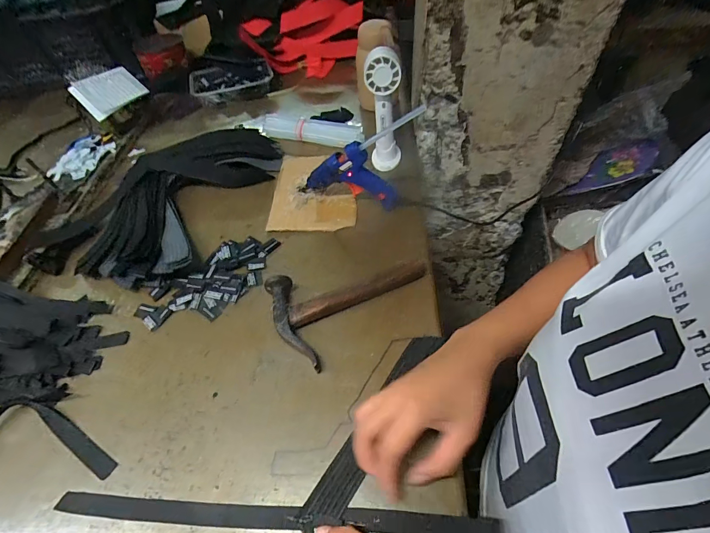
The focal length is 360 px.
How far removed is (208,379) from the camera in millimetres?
383

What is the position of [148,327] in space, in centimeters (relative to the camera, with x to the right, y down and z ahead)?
(-24.8, 7.4, 42.8)

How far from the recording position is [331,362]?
1.255ft

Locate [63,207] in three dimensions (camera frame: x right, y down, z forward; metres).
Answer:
(-0.451, -0.091, 0.550)

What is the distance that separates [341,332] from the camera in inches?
15.82

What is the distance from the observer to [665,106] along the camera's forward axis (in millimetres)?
656

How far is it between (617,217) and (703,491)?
23.9cm

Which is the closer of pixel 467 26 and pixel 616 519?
pixel 616 519

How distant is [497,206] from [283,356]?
0.456 metres

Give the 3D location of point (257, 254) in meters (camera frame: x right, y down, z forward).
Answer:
(-0.133, -0.017, 0.485)

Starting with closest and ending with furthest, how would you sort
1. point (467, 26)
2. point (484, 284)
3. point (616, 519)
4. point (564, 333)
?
point (616, 519), point (564, 333), point (467, 26), point (484, 284)

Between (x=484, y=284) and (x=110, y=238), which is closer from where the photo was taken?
(x=110, y=238)

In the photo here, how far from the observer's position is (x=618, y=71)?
68.6 cm

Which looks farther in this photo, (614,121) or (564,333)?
(614,121)

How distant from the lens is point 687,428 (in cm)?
17.1

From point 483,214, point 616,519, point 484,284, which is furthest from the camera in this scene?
point 484,284

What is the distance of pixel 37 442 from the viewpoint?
0.354m

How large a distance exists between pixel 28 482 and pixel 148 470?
0.112 m

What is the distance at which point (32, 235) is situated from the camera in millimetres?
505

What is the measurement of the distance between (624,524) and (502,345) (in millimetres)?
147

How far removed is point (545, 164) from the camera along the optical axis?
0.558 meters

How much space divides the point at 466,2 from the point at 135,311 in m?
0.535

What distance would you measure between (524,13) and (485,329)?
0.358 m
